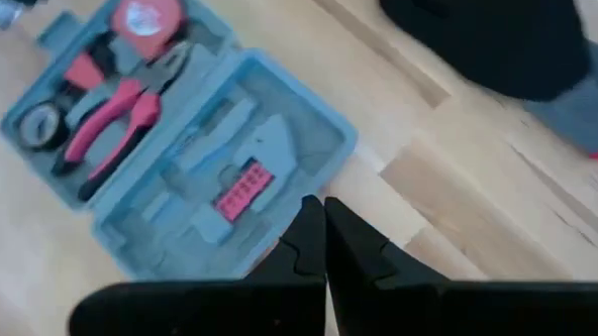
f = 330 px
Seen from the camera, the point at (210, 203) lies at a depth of 26 centimeters.
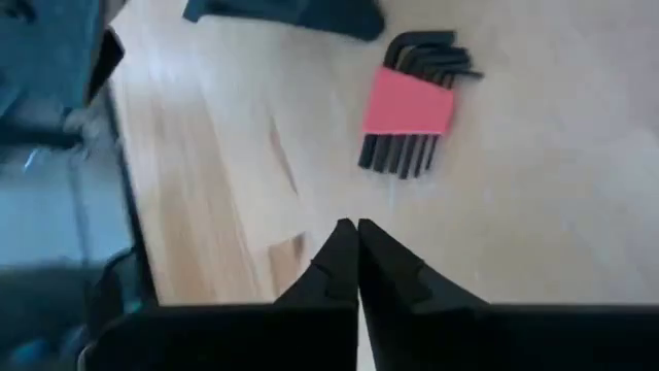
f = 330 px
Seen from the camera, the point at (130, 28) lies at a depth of 26 centimeters.
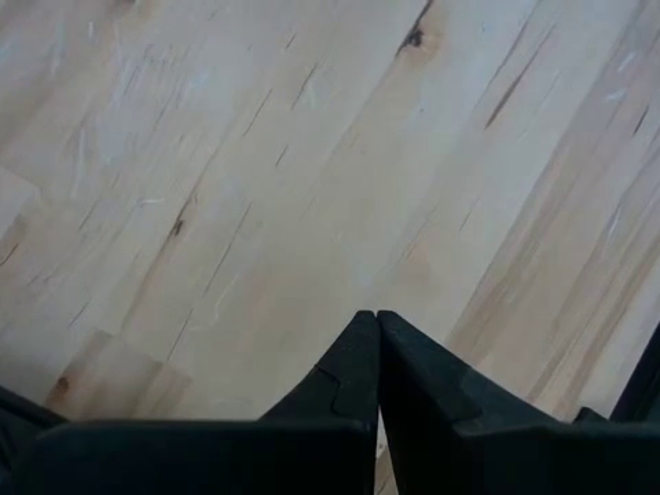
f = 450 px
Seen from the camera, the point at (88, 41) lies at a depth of 16 centimeters.
